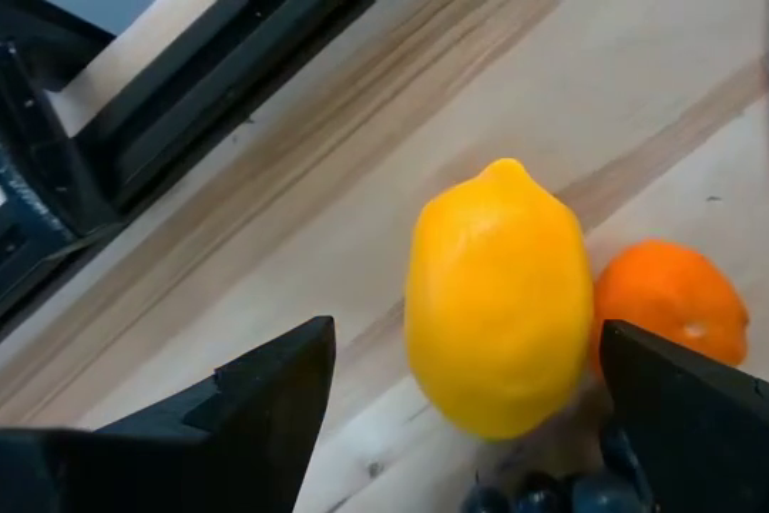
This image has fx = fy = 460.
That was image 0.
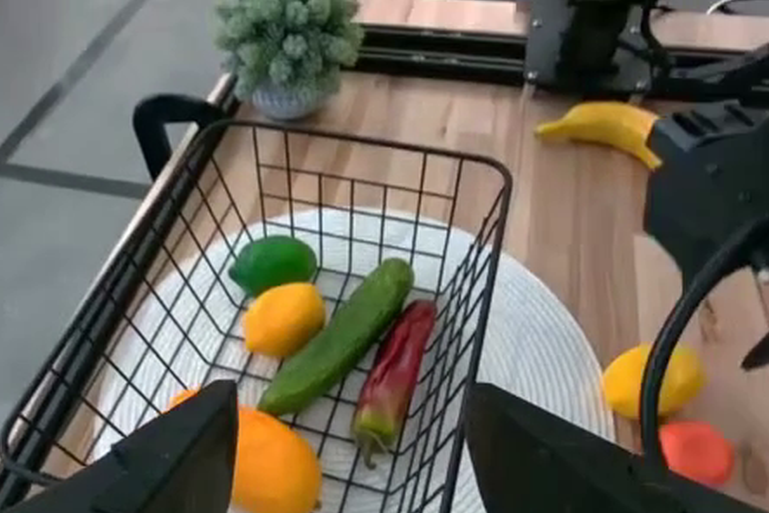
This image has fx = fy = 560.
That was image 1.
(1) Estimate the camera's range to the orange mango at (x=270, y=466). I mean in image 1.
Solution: approx. 0.335 meters
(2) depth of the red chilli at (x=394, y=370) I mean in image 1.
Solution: approx. 0.384 meters
